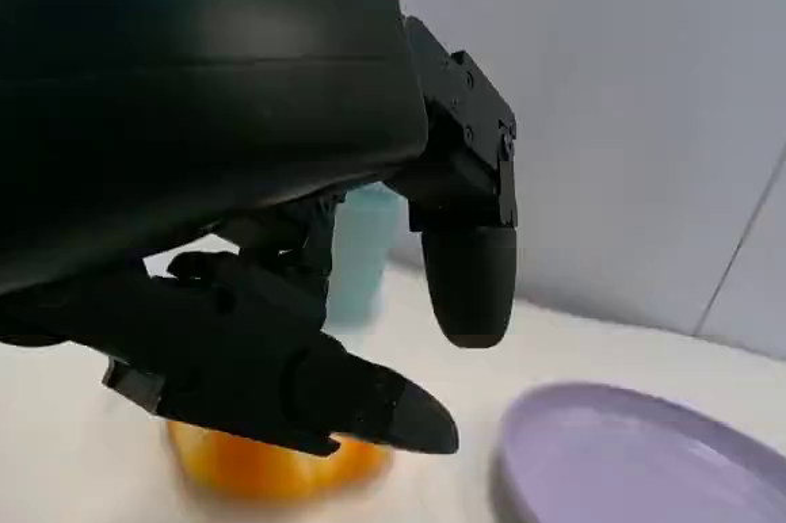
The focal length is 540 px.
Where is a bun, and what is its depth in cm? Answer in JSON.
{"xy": [273, 466], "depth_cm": 21.3}
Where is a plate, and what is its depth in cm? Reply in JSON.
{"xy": [672, 510], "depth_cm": 26.9}
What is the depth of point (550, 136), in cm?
51.0
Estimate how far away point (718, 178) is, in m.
0.504
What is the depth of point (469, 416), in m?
0.296
